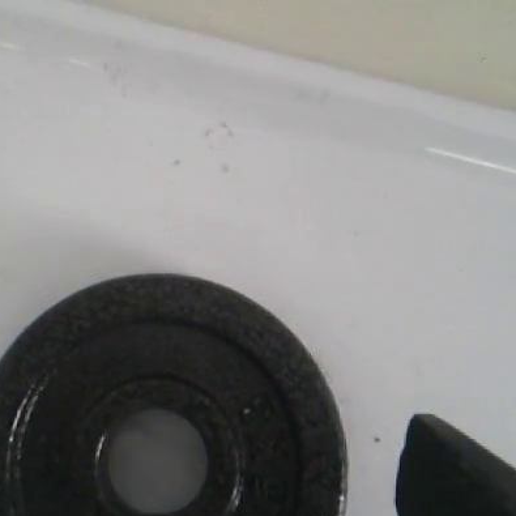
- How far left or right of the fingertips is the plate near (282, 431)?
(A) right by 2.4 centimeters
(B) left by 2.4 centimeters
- A
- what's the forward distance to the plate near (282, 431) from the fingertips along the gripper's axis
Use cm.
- 2.5 centimeters.
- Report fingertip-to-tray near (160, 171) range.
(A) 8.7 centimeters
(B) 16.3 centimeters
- A
